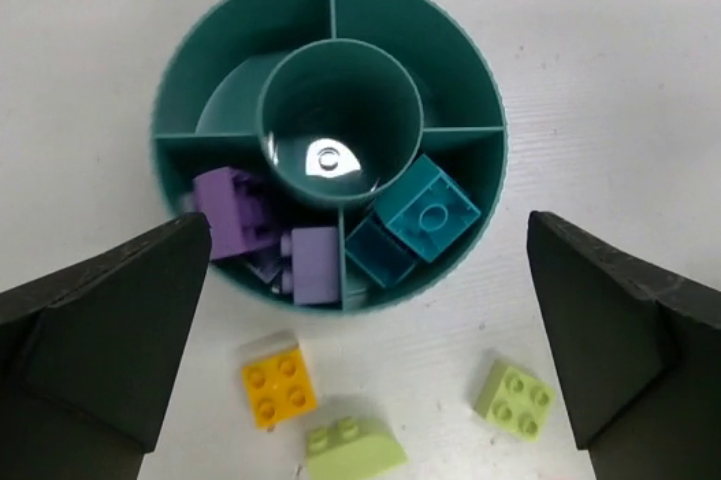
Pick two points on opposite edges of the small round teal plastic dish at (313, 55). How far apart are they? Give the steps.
True size ≈ 14.8 cm
Opposite edges: (222, 2), (442, 276)
Size in pixels = √((442 − 222)² + (276 − 2)²) = 351 px
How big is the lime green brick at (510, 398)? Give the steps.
True size ≈ 3.7 cm
Opposite edges: (484, 385), (547, 417)
Size in pixels = √((547 − 484)² + (417 − 385)²) = 71 px
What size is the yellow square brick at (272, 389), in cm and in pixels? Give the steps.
True size ≈ 3.1 cm
Opposite edges: (249, 398), (309, 377)
Size in pixels = √((309 − 249)² + (398 − 377)²) = 64 px
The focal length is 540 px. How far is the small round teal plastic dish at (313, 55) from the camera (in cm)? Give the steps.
Depth = focal length × true size ÷ size in pixels = 540 × 14.8 ÷ 351 = 22.8 cm
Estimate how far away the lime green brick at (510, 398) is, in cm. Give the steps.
Depth = focal length × true size ÷ size in pixels = 540 × 3.7 ÷ 71 = 28.1 cm
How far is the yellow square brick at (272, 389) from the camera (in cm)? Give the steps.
Depth = focal length × true size ÷ size in pixels = 540 × 3.1 ÷ 64 = 26.2 cm
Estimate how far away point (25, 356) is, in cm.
7.6
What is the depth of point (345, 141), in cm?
29.9
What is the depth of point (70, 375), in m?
0.087
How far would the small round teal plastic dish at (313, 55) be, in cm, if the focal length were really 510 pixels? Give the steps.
Depth = focal length × true size ÷ size in pixels = 510 × 14.8 ÷ 351 = 21.5 cm
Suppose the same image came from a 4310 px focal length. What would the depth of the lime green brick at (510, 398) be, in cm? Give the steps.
Depth = focal length × true size ÷ size in pixels = 4310 × 3.7 ÷ 71 = 224.6 cm
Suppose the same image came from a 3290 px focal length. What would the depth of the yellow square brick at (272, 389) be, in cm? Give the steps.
Depth = focal length × true size ÷ size in pixels = 3290 × 3.1 ÷ 64 = 159.4 cm
